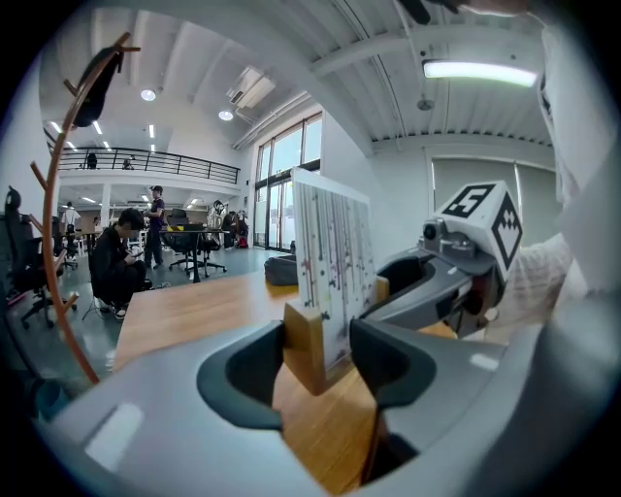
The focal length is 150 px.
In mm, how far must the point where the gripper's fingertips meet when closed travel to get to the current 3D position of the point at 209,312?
486

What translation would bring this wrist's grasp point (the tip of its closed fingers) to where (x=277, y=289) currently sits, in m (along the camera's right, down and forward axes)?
(-0.176, 0.139, 0.544)

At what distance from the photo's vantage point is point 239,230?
491.0 cm

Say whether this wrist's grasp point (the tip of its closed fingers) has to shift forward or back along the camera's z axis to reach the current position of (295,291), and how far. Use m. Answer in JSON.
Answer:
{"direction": "forward", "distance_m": 0.540}

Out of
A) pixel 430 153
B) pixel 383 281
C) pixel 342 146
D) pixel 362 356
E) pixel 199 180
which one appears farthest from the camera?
pixel 199 180

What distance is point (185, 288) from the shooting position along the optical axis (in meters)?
0.538

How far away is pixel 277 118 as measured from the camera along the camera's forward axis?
3946 millimetres

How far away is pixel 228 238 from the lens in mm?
4689

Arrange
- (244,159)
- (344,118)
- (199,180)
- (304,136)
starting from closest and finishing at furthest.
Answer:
(344,118) < (304,136) < (199,180) < (244,159)

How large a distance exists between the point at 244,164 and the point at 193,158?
2.018 metres

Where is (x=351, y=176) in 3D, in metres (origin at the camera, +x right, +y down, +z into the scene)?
(0.827, -1.558, 2.929)

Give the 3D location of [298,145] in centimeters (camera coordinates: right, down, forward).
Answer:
(-47.6, -327.6, 408.4)

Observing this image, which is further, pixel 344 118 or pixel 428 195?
pixel 428 195

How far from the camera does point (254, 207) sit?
526.0 cm

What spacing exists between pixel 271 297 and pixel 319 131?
185.15 inches

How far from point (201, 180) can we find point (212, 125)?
2.236 m

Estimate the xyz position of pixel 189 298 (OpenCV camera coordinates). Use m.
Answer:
(-0.488, 0.199, 0.462)

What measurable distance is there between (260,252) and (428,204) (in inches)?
172.07

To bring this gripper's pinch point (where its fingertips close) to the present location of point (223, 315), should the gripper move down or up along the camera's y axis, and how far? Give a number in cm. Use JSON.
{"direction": "down", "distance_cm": 16.2}

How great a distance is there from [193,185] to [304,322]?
663.1 cm

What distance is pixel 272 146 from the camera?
471.7 centimetres

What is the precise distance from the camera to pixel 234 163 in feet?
17.490

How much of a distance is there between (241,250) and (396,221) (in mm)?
4460

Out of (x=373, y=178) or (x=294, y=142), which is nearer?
(x=373, y=178)

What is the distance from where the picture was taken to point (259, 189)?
16.838 feet

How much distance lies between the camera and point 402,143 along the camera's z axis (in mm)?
2184

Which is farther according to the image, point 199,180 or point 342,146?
point 199,180
